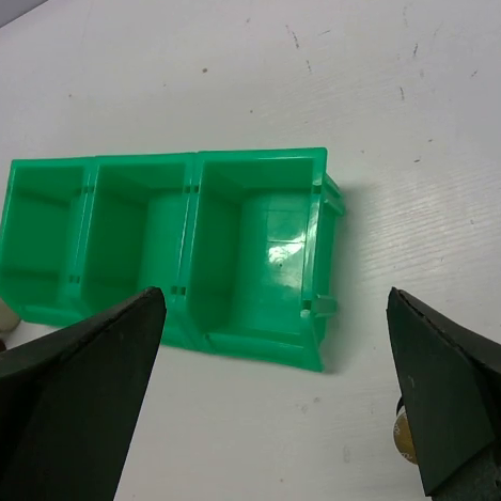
The green tray @ (226, 231): still ahead of the fingertips after they advance 110 millimetres in the direction they face? yes
Tell me whether the green tray @ (226, 231) is left or right of the end effector. Reply in plain English. Left, judging by the image.
